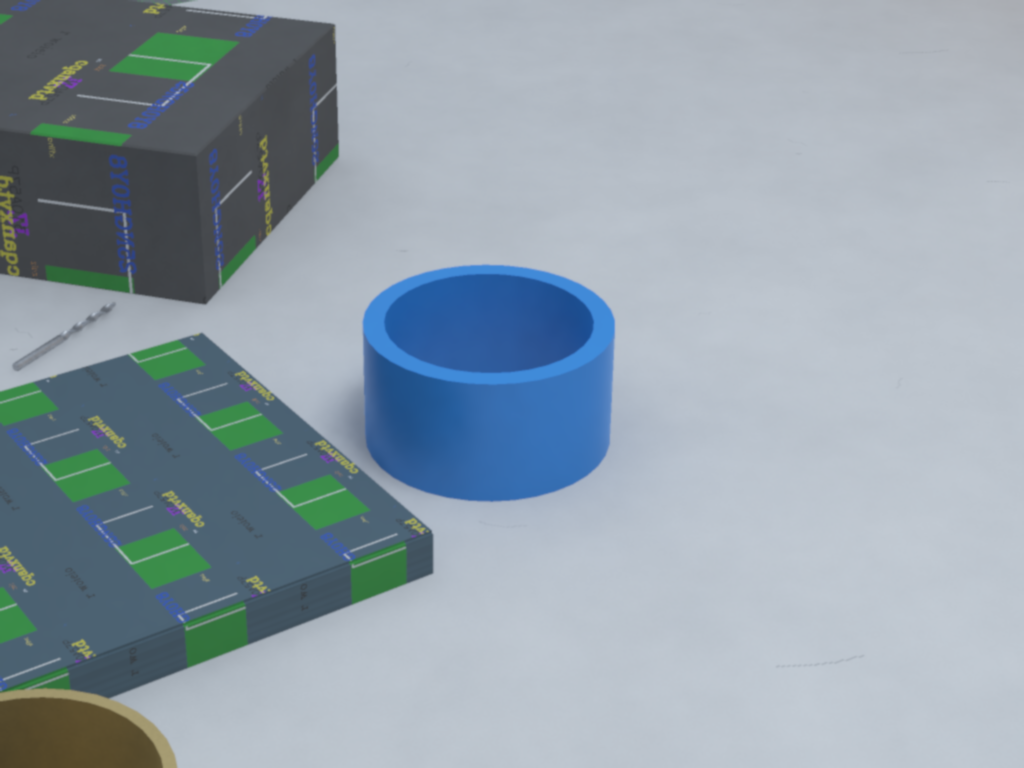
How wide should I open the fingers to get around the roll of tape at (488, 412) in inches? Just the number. 3.5
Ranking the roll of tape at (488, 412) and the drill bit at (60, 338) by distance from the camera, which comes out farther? drill bit
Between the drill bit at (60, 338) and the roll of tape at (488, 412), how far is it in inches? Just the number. 8.2
